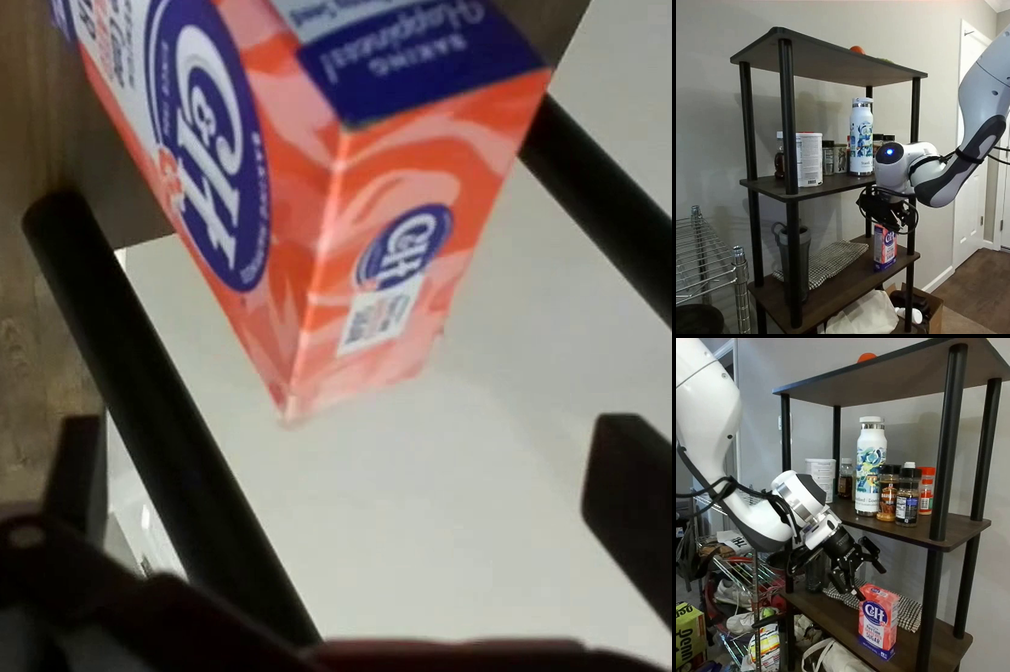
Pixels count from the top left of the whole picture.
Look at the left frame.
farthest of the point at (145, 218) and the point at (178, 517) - the point at (145, 218)
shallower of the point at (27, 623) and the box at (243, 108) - the point at (27, 623)
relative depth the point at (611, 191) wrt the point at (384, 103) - 27.1 centimetres
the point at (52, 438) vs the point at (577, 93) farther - the point at (52, 438)
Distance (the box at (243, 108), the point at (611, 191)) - 27.8 centimetres
